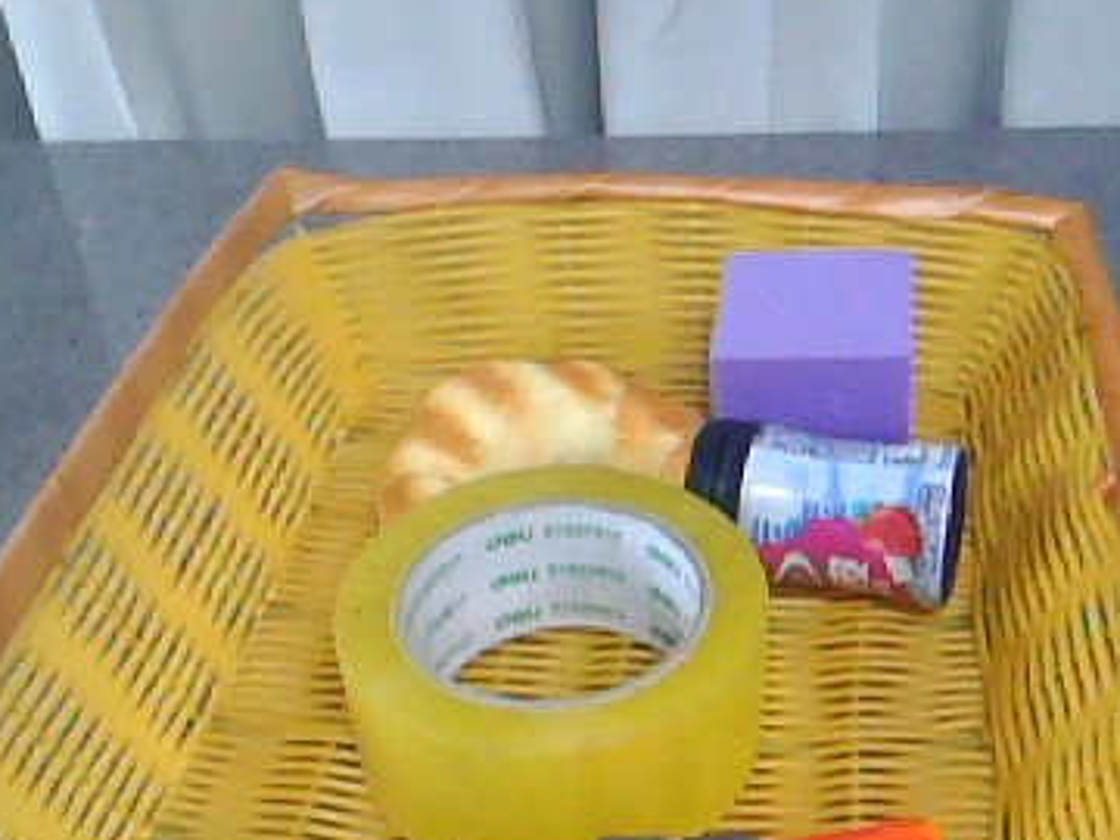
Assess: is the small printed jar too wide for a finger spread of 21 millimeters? yes
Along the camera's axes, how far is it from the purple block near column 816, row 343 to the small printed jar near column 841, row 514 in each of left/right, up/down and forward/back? right by 5 millimeters, down by 51 millimeters, back by 25 millimeters
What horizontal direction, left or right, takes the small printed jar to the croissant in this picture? left
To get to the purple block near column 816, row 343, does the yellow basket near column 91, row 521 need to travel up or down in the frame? up
